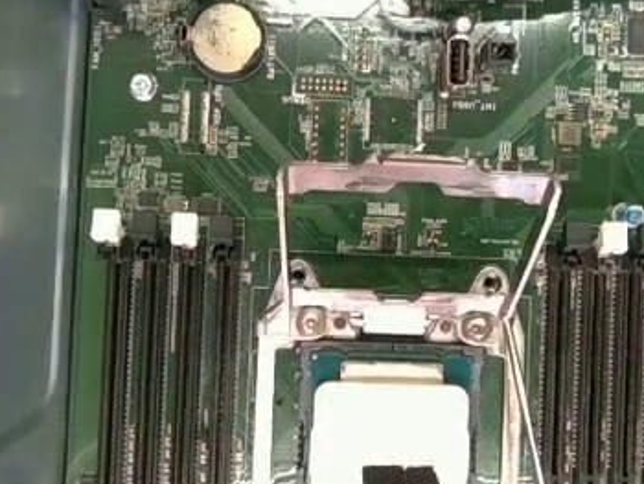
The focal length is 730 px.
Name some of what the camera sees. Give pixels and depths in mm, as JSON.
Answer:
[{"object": "socket", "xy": [293, 322], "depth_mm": 205}]

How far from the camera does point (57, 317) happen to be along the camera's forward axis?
20.4 cm

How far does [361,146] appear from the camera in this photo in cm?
20.9

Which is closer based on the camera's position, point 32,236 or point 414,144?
point 32,236

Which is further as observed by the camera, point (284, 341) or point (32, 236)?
point (284, 341)

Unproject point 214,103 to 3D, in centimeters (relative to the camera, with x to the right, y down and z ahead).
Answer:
(-3.1, -4.0, 21.0)

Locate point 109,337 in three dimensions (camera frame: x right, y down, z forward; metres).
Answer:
(-0.059, 0.026, 0.209)

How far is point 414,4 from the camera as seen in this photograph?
0.683 ft

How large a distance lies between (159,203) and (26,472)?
77 mm

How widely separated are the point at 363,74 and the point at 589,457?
12.7 cm

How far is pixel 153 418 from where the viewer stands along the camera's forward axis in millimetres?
209

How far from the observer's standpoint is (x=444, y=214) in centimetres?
20.9

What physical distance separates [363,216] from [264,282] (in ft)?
0.111

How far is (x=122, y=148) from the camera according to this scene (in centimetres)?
21.1

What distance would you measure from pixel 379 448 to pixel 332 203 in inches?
2.69

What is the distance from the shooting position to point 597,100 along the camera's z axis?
0.683 ft

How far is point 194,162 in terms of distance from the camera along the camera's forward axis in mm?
210
